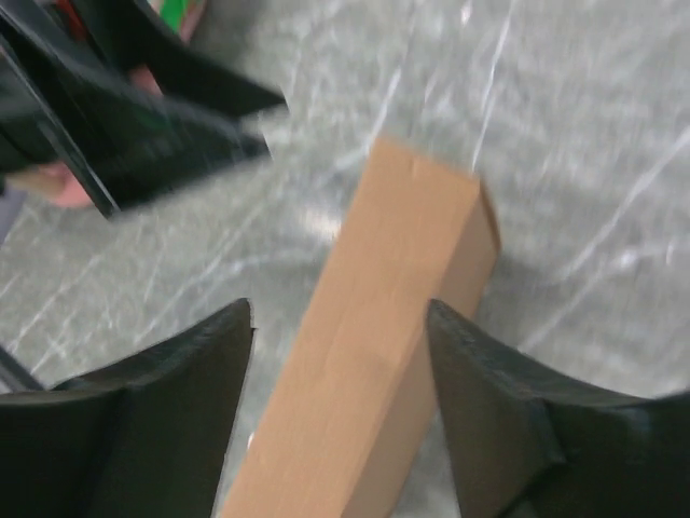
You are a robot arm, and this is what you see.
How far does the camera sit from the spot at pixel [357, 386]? Depth: 22.9 centimetres.
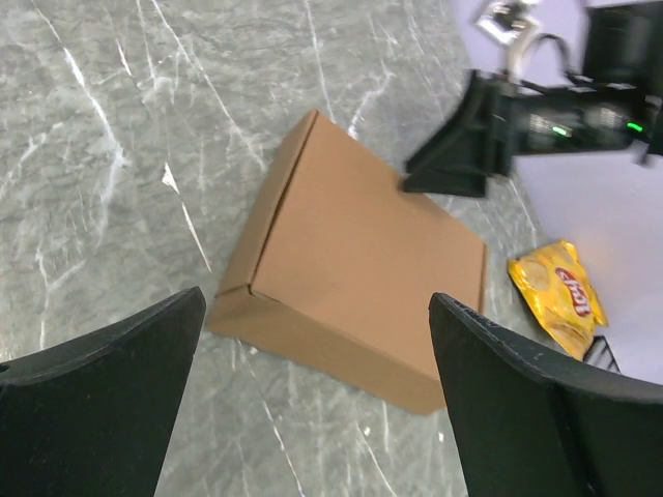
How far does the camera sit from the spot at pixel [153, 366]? Depth: 10.9 centimetres.
